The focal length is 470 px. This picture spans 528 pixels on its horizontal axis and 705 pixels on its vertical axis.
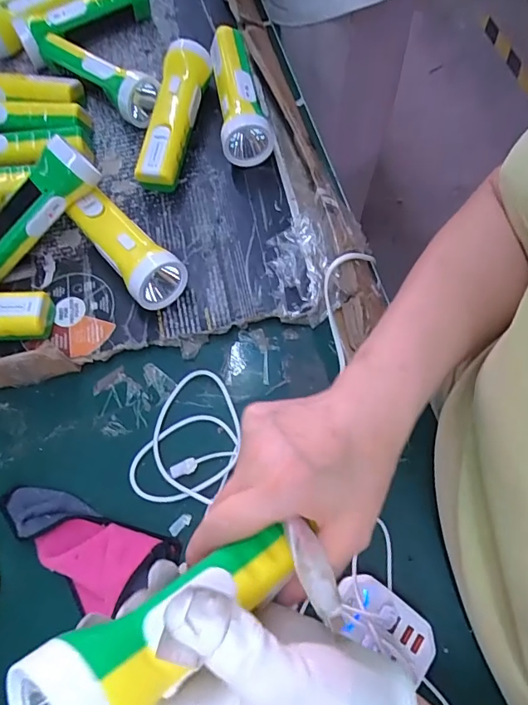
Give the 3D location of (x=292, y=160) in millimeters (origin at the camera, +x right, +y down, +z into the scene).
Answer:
(31, -208, 509)

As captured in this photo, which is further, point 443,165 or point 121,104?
point 443,165

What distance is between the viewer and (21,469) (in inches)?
16.23

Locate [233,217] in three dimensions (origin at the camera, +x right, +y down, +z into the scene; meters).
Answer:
(-0.031, -0.138, 0.480)

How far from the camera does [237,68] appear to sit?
497 mm

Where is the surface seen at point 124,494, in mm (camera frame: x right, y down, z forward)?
(-119, 120, 398)

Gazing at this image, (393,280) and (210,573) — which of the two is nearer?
(210,573)

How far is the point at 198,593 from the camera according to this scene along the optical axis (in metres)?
0.183

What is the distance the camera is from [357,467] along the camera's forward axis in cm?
25.2

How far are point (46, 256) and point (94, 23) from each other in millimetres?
322

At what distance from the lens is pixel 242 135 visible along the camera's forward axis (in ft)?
1.581

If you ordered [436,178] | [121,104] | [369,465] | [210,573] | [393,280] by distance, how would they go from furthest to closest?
[393,280]
[436,178]
[121,104]
[369,465]
[210,573]

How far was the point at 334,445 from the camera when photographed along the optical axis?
25.2 cm

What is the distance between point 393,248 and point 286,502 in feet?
4.642

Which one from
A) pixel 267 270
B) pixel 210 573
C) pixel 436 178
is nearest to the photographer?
pixel 210 573

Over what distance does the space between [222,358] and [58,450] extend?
16.7 cm

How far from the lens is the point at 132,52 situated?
1.952 feet

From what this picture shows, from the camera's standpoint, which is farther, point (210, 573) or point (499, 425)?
point (499, 425)

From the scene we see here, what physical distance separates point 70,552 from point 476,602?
0.966ft

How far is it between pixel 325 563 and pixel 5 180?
45.6 centimetres

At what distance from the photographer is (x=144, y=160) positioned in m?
0.483

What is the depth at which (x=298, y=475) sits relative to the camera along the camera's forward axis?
236mm

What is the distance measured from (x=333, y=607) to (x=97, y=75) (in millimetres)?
566
